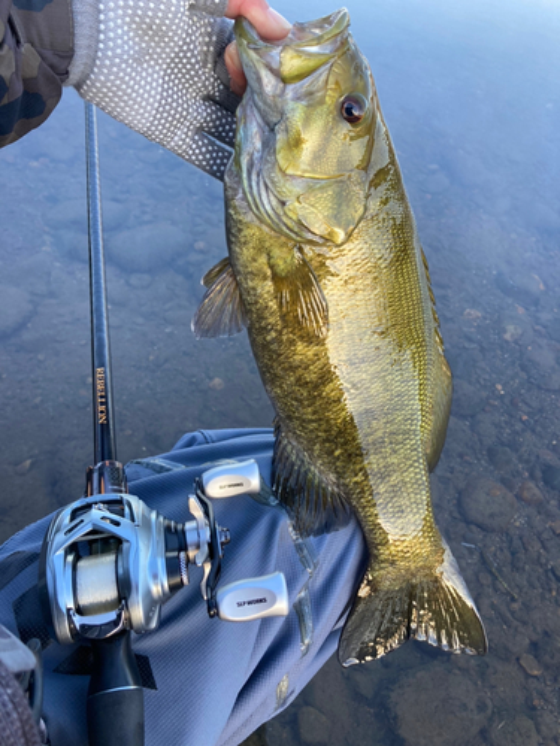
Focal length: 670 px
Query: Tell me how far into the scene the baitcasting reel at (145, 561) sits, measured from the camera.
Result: around 322 millimeters
